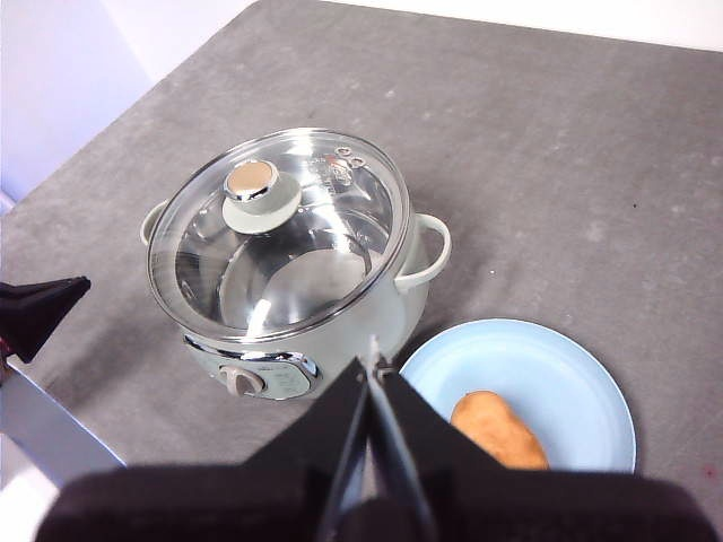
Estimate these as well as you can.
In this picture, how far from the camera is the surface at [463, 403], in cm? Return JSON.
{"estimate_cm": 41.2}
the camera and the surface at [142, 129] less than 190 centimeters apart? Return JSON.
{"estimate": true}
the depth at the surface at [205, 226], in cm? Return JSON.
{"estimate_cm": 50.4}
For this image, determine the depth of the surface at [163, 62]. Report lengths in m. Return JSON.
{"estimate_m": 1.441}
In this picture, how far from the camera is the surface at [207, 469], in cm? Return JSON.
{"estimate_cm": 5.7}
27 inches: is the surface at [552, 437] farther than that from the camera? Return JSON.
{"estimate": false}
